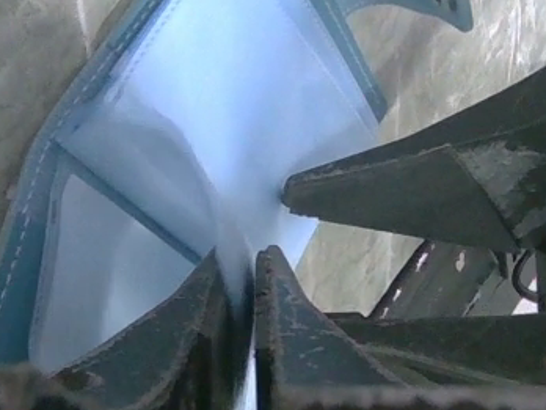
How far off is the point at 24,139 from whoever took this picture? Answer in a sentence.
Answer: Relative to the camera, the point at 24,139 sits at a depth of 0.140 metres.
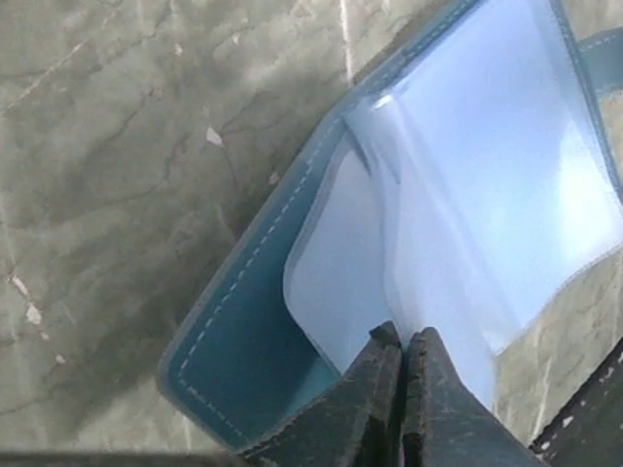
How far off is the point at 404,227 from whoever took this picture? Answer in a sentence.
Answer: Relative to the camera, the point at 404,227 sits at a depth of 0.178 metres.
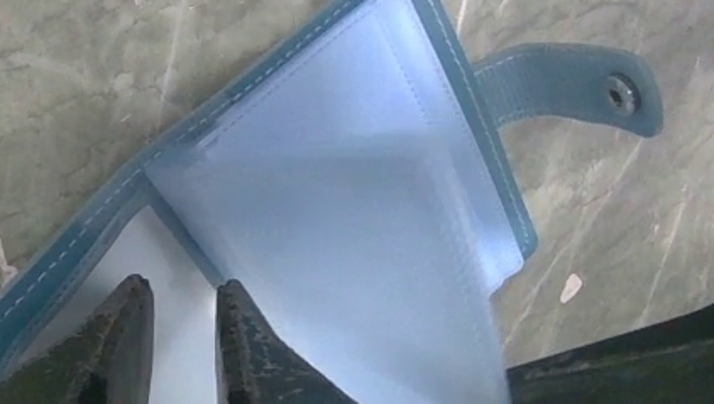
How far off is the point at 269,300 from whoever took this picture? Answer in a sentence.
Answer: Relative to the camera, the point at 269,300 sits at a depth of 0.168 metres.
